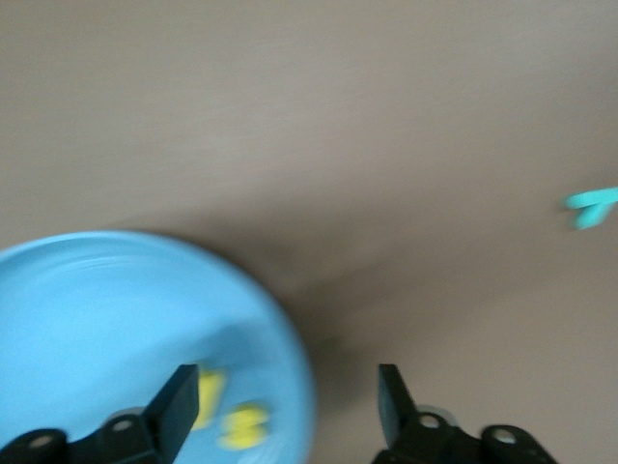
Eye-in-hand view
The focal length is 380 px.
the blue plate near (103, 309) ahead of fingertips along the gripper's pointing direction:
0.035 meters.
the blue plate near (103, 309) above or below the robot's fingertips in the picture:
Above.
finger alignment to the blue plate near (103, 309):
Left by 0.101 meters, up by 0.020 meters.
